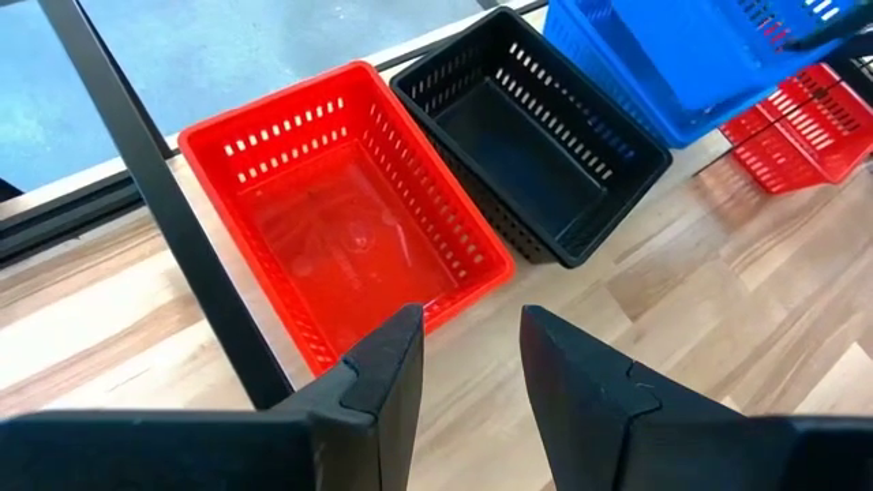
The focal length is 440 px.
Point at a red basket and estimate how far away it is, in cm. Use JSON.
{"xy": [334, 217], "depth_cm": 28.9}
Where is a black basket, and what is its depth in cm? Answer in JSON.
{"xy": [531, 130], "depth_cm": 34.5}
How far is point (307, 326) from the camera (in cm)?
24.1
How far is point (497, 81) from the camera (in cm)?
34.9
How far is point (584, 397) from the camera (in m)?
0.07
